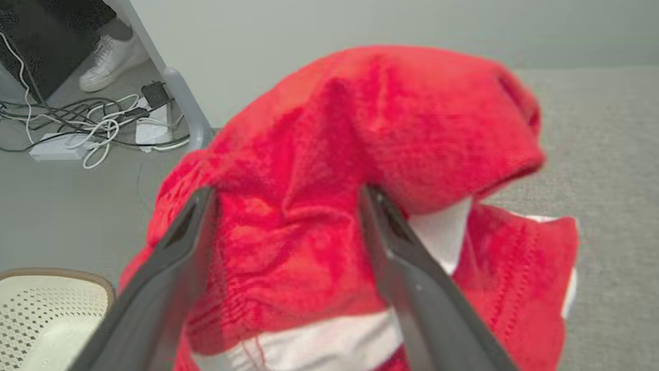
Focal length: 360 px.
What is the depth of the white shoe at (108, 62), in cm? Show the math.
True size ≈ 13.5 cm
Endpoints: (96, 46), (119, 76)
Size in the image = √((119 − 96)² + (76 − 46)²) = 38 px
Distance from the camera = focal length × true size / size in the image = 360 × 13.5 / 38 = 127.9 cm
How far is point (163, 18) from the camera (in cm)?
61.0
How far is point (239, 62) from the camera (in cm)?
64.5
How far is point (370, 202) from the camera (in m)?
0.092
